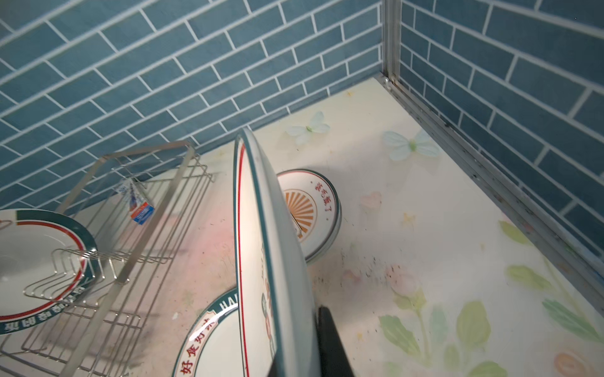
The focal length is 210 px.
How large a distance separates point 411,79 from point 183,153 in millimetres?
661

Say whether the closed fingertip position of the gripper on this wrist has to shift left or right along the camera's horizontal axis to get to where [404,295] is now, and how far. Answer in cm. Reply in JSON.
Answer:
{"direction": "right", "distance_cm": 13.2}

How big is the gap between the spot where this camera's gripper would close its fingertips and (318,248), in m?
0.222

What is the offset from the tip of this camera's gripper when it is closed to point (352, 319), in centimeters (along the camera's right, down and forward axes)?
(6.3, 10.4, 19.5)

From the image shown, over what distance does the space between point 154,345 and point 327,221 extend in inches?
13.62

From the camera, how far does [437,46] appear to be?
416mm

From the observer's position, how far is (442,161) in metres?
0.377

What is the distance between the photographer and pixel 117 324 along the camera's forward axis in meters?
0.389

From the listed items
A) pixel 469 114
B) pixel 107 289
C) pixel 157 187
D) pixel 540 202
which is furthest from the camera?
pixel 157 187

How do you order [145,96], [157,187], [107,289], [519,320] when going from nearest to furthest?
[519,320] < [107,289] < [145,96] < [157,187]

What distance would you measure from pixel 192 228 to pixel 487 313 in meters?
0.520

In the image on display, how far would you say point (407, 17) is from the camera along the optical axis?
46.9 cm

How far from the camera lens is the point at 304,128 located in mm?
540

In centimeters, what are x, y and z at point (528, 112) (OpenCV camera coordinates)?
(31.1, -11.3, 29.9)

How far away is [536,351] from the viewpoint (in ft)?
0.740

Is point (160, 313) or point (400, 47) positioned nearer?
point (160, 313)

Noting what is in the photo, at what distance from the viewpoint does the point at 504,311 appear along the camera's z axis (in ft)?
0.820

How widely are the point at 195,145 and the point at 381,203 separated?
1.792ft

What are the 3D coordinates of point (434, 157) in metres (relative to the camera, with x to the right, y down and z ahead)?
(0.231, -0.068, 0.387)

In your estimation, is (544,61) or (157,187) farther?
(157,187)

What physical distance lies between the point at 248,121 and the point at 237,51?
0.168 metres

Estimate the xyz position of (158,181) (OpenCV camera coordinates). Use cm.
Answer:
(-42.6, -4.3, 60.6)

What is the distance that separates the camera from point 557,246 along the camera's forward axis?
28.9cm

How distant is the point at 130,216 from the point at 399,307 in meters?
0.654

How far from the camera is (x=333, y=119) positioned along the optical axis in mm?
525

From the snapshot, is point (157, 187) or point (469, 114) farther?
point (157, 187)

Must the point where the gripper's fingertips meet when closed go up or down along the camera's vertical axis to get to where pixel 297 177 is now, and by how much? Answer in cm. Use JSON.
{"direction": "up", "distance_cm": 8.6}
